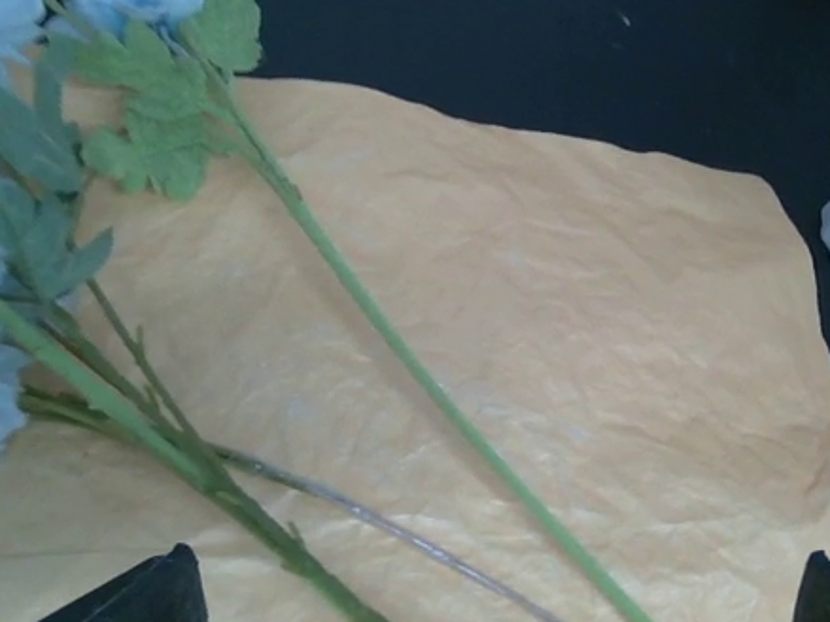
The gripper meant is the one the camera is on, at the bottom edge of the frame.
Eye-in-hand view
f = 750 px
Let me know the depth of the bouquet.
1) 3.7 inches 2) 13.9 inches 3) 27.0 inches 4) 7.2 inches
2

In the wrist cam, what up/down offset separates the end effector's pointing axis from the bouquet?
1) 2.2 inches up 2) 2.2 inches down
1

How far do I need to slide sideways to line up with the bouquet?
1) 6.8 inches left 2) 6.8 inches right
1

